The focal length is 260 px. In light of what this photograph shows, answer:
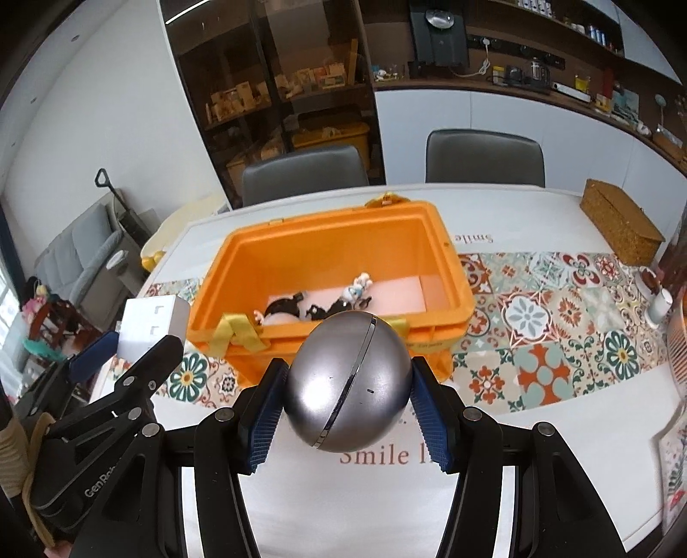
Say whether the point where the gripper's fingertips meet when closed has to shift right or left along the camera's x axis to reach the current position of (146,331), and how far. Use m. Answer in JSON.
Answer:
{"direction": "left", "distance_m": 0.133}

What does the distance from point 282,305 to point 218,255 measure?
0.409 feet

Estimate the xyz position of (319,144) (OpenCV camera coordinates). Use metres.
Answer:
(-0.135, -0.715, 1.100)

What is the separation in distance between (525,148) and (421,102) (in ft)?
1.58

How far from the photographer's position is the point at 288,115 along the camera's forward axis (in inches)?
53.31

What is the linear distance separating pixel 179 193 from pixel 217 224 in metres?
1.30

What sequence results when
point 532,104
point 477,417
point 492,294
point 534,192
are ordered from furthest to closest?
1. point 532,104
2. point 534,192
3. point 492,294
4. point 477,417

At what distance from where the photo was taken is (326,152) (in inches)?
26.05

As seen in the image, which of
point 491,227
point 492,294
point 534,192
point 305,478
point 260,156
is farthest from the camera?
point 260,156

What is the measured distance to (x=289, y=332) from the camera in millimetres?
226

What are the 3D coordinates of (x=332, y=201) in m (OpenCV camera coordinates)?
(-0.039, -0.245, 0.660)

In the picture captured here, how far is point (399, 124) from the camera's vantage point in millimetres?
894

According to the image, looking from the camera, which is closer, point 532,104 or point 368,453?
point 368,453

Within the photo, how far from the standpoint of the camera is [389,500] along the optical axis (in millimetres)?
228

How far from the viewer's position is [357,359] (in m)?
0.10

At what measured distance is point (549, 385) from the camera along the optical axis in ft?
0.88

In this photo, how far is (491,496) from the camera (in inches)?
1.61

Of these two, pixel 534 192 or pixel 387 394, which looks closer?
pixel 387 394

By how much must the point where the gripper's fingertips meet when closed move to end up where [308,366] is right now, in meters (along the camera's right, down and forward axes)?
(-0.017, -0.009, -0.029)

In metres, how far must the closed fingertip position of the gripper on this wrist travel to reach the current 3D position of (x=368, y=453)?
0.21

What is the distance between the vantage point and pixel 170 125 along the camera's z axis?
3.799ft

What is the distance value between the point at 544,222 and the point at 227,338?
66.7 cm

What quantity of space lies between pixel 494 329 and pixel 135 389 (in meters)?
0.41

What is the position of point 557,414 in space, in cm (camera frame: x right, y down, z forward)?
(27.5, 15.6, 24.0)

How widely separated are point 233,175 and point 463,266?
131.4 cm

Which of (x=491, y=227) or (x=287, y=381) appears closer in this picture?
(x=287, y=381)

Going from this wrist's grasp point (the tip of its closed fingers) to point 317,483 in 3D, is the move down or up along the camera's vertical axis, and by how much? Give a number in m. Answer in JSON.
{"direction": "down", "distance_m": 0.184}
